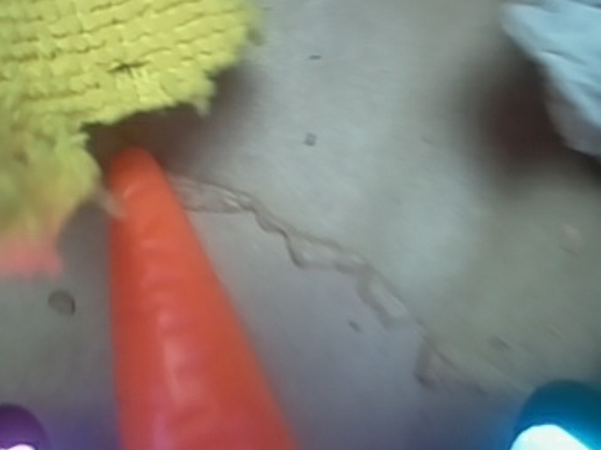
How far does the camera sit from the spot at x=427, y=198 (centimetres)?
7.4 centimetres.
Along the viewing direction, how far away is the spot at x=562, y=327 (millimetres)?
73 millimetres.
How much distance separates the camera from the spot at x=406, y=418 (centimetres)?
6.9 centimetres.
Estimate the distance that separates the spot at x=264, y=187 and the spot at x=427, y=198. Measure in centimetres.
2.0 centimetres.
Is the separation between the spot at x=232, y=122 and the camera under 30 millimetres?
No.
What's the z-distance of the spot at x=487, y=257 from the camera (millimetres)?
73 millimetres.
